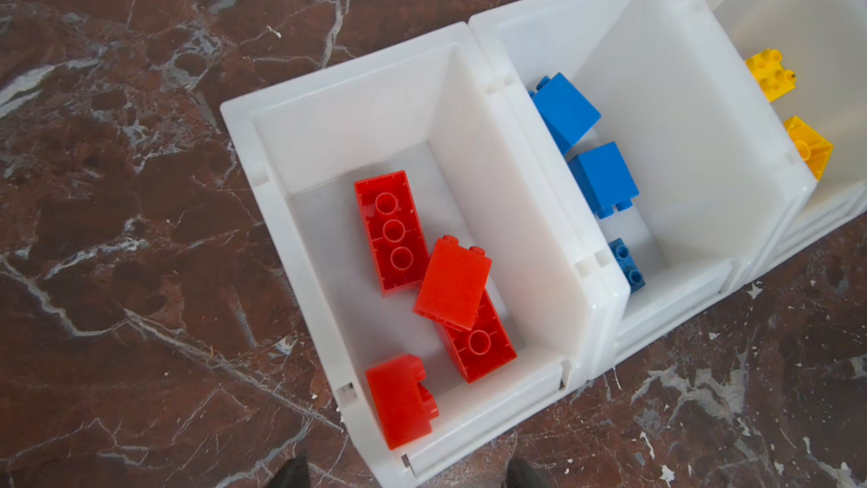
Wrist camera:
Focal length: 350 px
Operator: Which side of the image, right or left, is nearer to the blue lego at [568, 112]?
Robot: right
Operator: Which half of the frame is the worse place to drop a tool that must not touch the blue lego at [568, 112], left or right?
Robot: right
